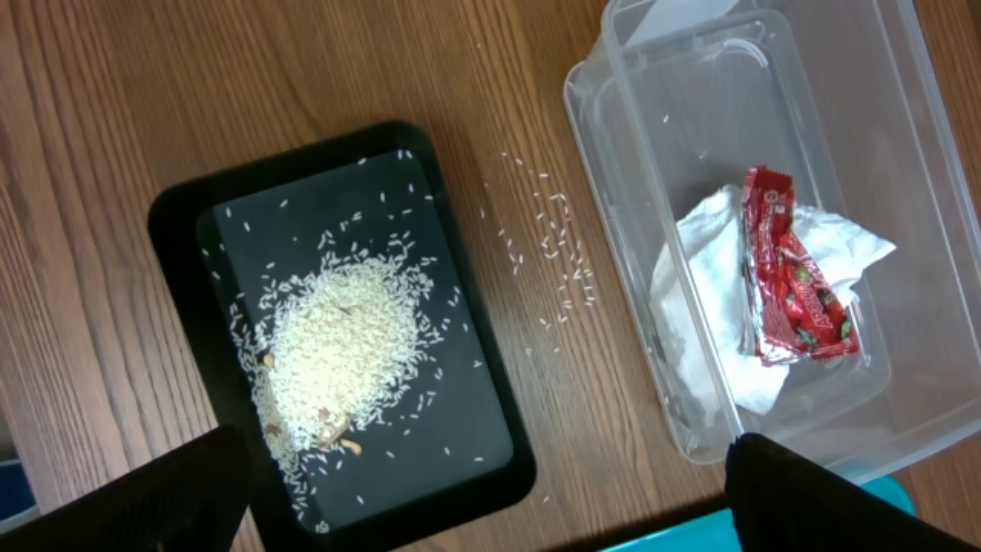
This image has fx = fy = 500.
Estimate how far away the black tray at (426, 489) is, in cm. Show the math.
Actual span ≈ 19.3 cm
Edges: (208, 391), (482, 302)
Apparent span = √((482 - 208)² + (391 - 302)²) = 288 px
Distance = focal length · actual span / apparent span = 500 · 19.3 / 288 = 33.5 cm
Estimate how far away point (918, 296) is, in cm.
34.3
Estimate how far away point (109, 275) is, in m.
0.34
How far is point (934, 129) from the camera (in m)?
0.30
